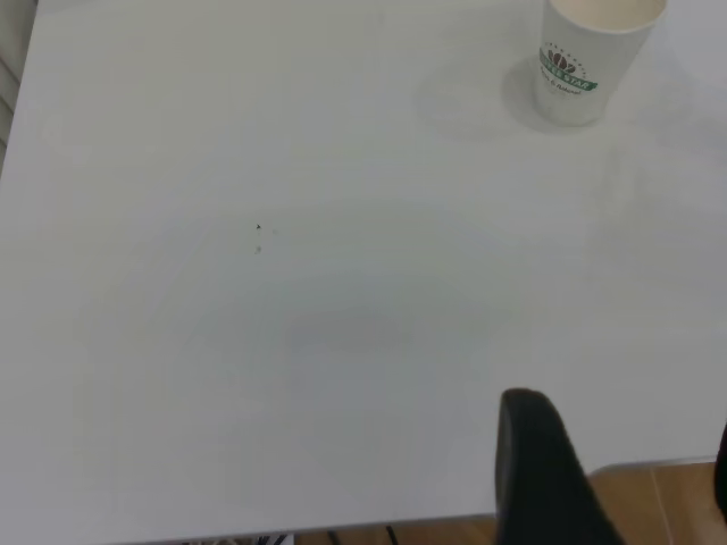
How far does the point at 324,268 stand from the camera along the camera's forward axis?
0.547m

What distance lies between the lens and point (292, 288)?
21.23 inches

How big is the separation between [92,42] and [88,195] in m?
0.169

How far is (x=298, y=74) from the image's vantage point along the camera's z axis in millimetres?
632

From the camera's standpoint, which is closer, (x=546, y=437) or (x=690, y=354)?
(x=546, y=437)

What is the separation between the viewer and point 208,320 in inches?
20.82

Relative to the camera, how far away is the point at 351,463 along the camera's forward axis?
482mm

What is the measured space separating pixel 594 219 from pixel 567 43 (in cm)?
13.9

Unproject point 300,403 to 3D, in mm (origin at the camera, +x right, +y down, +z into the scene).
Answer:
(-51, 89, 500)

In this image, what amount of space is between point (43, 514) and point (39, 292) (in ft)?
0.552

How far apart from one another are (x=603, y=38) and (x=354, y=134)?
0.213 m

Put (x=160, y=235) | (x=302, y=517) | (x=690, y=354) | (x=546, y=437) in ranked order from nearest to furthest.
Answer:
(x=546, y=437) → (x=302, y=517) → (x=690, y=354) → (x=160, y=235)

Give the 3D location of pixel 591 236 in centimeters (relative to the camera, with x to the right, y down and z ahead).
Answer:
(17.5, -3.5, 55.6)

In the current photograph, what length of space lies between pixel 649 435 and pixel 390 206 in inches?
10.20

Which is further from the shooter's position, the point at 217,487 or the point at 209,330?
the point at 209,330

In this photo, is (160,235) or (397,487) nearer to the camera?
(397,487)

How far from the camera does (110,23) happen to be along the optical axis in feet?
2.169

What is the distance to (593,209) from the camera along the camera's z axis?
567 millimetres

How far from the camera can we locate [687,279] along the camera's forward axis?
53.9cm

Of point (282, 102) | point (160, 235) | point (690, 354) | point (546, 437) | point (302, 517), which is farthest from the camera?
point (282, 102)

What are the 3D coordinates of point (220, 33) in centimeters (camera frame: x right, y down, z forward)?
(-14.0, -23.1, 65.4)

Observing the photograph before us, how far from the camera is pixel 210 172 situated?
1.927 ft

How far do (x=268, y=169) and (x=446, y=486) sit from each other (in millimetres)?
294
